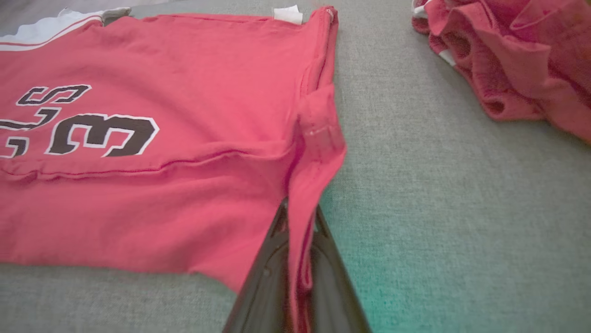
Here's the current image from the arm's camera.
Input: Say whether point <105, 42> is located less than 10 cm from the camera that shot this.
Output: No.
Input: how far point <105, 42> from point <309, 127>
Output: Roughly 24.2 cm.
Input: What's the camera's distance to point <550, 144>?
Output: Roughly 14.5 cm.
Input: Please tell me whether point <157, 291> or point <309, 127> is farther from the camera.
Output: Point <157, 291>.
Input: Determine whether point <397, 232> is positioned at a distance of less than 9 cm from the camera.
Output: No.
Input: What is the distance between the camera and point <236, 196>?
Output: Roughly 12.6 cm.
Input: For this image, determine the depth of point <422, 158>.
Output: Roughly 14.1 cm.
